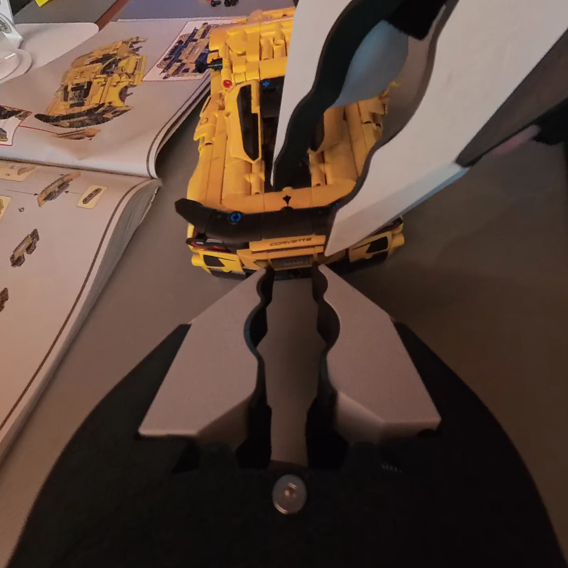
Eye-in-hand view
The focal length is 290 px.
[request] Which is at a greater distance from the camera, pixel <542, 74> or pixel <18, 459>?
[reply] Pixel <18, 459>, it's more distant.
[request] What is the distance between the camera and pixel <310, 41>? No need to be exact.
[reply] Approximately 10 cm.
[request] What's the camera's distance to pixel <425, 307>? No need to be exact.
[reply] Close to 16 cm.
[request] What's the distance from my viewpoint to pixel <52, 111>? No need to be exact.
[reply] Depth: 28 cm.
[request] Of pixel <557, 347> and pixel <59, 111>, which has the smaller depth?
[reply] Pixel <557, 347>.
